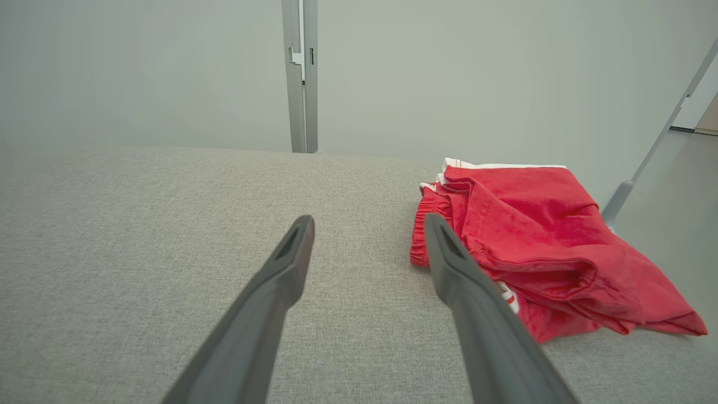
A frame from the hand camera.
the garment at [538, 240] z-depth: 224 millimetres
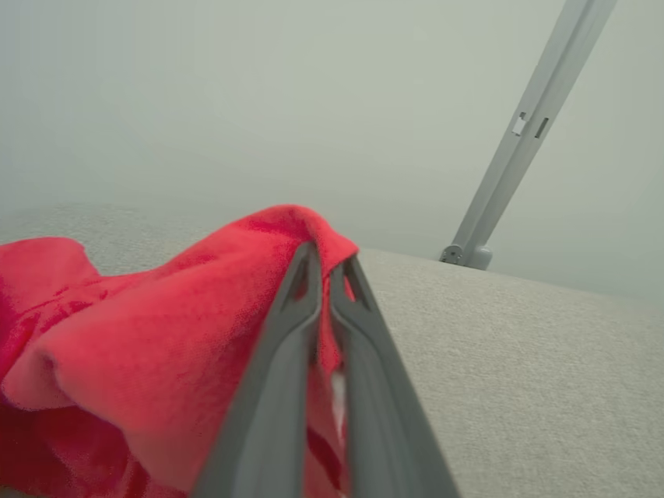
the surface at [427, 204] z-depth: 543 millimetres
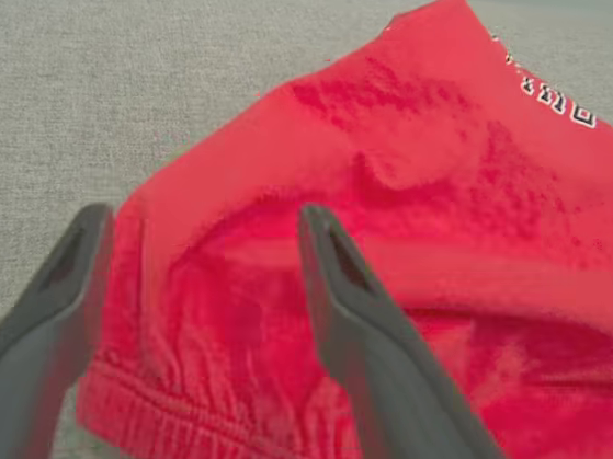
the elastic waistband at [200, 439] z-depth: 144 millimetres
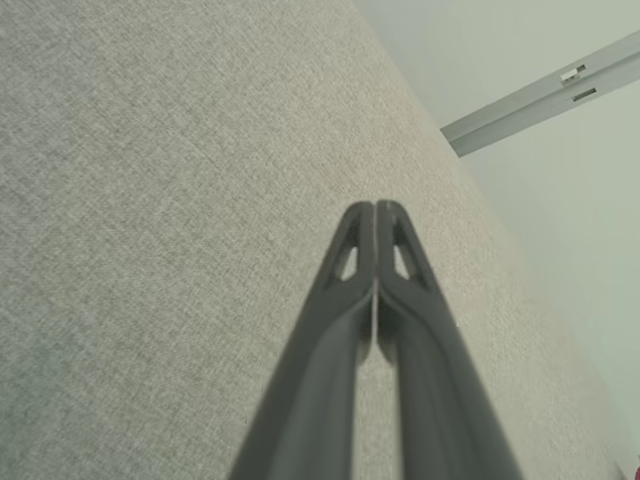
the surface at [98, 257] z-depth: 153 millimetres
